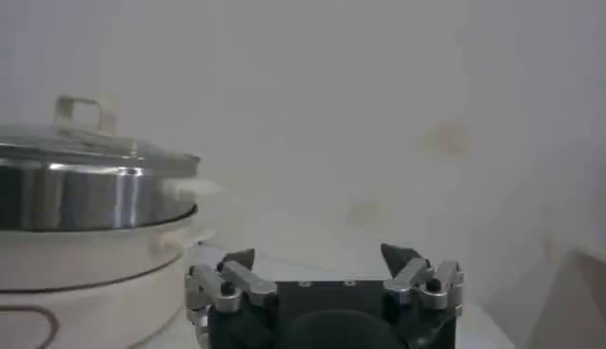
Estimate depth: the point at column 137, row 211. [mm]
Answer: about 324 mm
Tell me the distance from the viewpoint to the point at column 455, row 145. [mm]
Answer: about 620 mm
Estimate the camera's range to the point at column 289, row 266. [mm]
Answer: about 671 mm
Checking: how far is the point at column 464, row 259 from my camera right now? [mm]
Answer: about 637 mm
Roughly how far is the point at column 289, row 266 from the point at column 320, row 76 in the actual scene? [mm]
Answer: about 414 mm
Judge whether the point at column 103, row 19 lies more than 1400 mm away from the camera.
Answer: no
distance from camera to the point at column 320, row 76? [mm]
Answer: about 657 mm
What distance separates the point at column 202, row 84 from the camera? [mm]
Answer: about 710 mm
